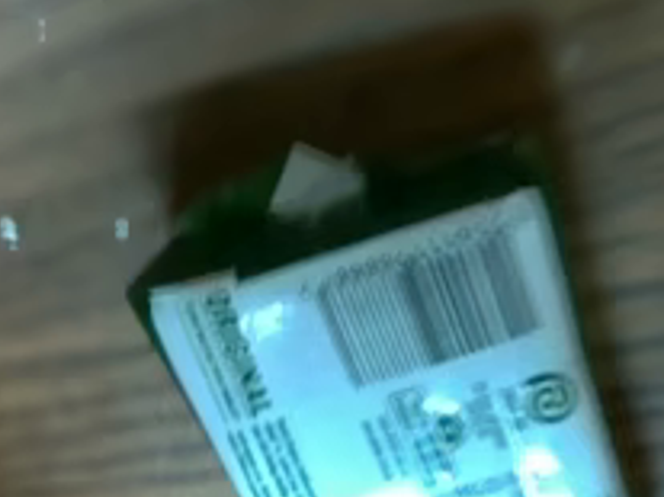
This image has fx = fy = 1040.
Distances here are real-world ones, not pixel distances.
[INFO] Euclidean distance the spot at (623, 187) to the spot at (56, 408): 0.100 meters
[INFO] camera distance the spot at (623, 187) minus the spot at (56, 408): -0.027 meters
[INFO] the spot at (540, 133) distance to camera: 0.150 meters
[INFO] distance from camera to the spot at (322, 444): 0.140 meters
